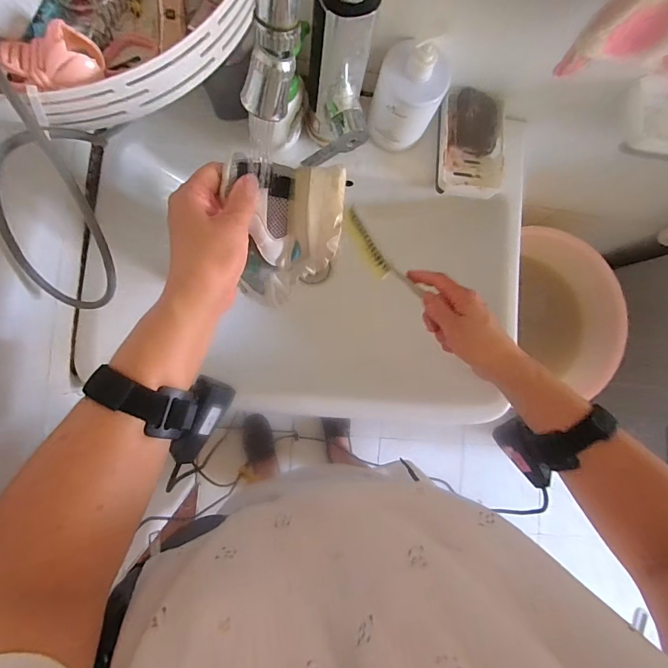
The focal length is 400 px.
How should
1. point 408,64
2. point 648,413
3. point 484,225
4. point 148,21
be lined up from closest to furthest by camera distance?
point 148,21
point 408,64
point 484,225
point 648,413

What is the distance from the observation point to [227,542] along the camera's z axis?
12.63 inches

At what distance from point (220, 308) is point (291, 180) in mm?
128

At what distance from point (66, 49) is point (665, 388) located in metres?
1.491

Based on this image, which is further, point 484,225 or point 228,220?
point 484,225

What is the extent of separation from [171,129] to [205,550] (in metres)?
0.533

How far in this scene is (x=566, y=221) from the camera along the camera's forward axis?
1.049 metres

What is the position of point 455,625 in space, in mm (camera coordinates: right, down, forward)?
(69, 165, 226)

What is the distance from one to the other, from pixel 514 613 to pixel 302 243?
0.309 metres

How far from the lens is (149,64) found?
0.326 m

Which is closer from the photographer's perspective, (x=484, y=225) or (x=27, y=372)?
(x=27, y=372)

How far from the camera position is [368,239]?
48.0 centimetres

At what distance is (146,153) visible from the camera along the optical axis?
0.549 meters

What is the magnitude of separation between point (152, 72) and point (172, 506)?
1.042 metres

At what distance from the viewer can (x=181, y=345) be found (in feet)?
0.948

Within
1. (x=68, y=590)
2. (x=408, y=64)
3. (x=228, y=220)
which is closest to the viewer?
(x=68, y=590)

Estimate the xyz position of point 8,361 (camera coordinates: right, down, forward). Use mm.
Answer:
(-317, 27, 387)

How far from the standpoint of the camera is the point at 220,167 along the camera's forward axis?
1.094ft

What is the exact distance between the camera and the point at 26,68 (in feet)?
0.987

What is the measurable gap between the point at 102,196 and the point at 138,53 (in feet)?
0.726

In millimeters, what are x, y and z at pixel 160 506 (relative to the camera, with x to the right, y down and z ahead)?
(-458, 455, 1049)

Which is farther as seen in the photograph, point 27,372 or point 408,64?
point 408,64

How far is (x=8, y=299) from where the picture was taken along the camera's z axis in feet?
1.266
